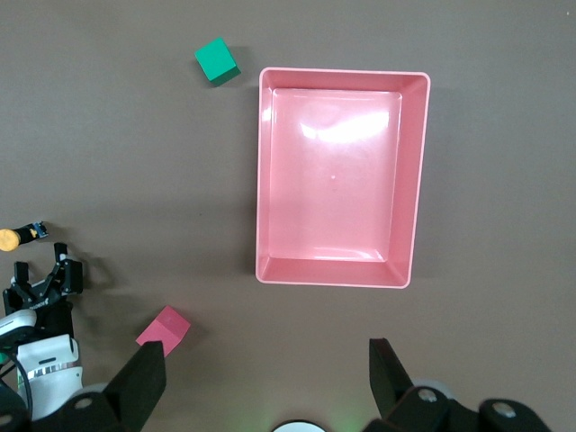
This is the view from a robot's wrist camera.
Query: what's the real distance the point at x=87, y=318 to the button at pixel x=10, y=237
Result: Approximately 20.7 cm.
Query: If you measured straight from the point at x=471, y=147 to the point at x=135, y=94 with a ruler, what would you get?
Result: Approximately 58.2 cm.
Query: what is distance of the button at pixel x=10, y=237 to the camera
Result: Approximately 56.8 cm.
Query: Range to the point at x=471, y=147?
Result: Approximately 59.4 cm.
Query: Say whether the point at x=135, y=94 is located less than 30 cm from the camera that shot this. Return a boolean.
Result: False
Query: What depth does the camera see the point at x=87, y=318 at?
Result: Approximately 67.6 cm.
